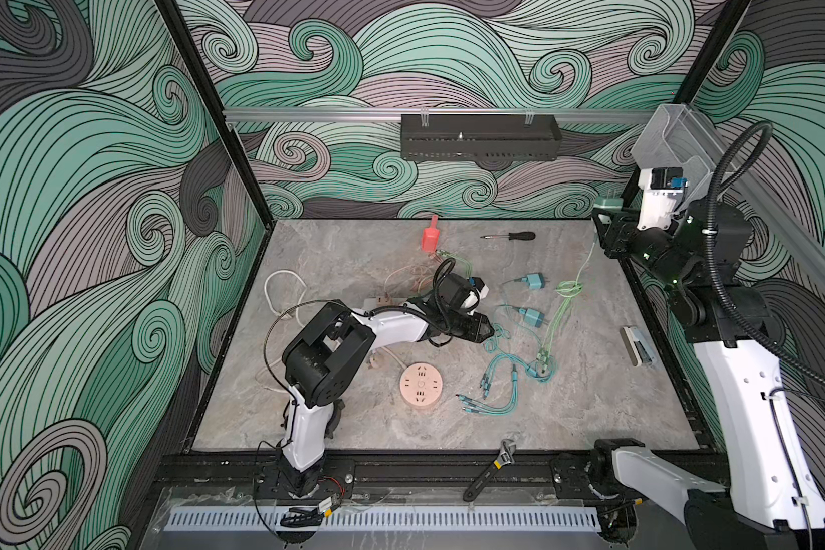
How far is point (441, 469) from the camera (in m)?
0.766
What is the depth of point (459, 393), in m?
0.864
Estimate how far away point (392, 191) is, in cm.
118.0
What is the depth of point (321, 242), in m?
1.181
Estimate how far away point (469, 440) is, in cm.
80.2
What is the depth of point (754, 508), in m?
0.369
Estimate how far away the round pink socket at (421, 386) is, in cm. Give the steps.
Physical span: about 10.4 cm
Endpoints: (405, 402), (437, 370)
Apparent span = sqrt((437 - 405)^2 + (402 - 370)^2) = 45 px
Focal length: about 360 px
Depth = focal length * physical span / apparent span = 360 * 10.4 / 45 = 83.2 cm
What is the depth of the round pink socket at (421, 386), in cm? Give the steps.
Physical span: about 10.5 cm
Endpoints: (405, 370), (437, 402)
Apparent span = sqrt((437 - 405)^2 + (402 - 370)^2) = 45 px
Depth = focal length * physical span / apparent span = 360 * 10.5 / 45 = 84.0 cm
